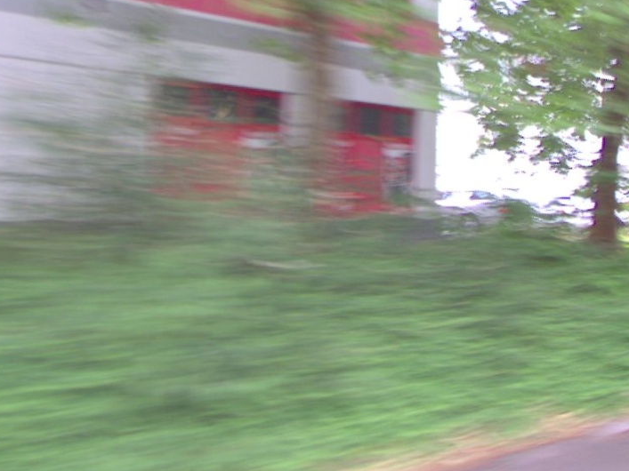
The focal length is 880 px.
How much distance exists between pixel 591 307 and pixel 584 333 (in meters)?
0.60

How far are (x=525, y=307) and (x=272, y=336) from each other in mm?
2914

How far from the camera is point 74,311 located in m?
4.22

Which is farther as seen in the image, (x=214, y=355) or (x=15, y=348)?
(x=214, y=355)

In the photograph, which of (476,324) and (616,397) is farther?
(616,397)

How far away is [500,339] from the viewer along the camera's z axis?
723 centimetres

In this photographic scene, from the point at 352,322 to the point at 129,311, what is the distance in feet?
6.10

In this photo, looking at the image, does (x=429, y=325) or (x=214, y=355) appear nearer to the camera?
(x=214, y=355)

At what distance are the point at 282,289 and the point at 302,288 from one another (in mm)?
301

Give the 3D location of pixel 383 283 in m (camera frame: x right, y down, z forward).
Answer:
(0.50, 0.35, 6.83)

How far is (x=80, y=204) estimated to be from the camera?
551 cm

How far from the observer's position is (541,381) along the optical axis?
744 centimetres

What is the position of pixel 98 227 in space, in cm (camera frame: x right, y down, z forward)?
(-160, -6, 640)

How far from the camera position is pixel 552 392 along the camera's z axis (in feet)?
24.2

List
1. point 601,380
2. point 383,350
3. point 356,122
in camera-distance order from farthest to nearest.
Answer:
1. point 356,122
2. point 601,380
3. point 383,350

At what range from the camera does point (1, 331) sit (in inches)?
166

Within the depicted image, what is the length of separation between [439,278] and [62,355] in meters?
3.85

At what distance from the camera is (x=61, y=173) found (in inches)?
220

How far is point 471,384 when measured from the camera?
6705 mm

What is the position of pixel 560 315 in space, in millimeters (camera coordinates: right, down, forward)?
(2167, 694, 8270)

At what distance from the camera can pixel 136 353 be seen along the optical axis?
164 inches

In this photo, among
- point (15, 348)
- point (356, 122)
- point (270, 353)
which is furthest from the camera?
point (356, 122)

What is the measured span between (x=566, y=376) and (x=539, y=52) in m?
2.69
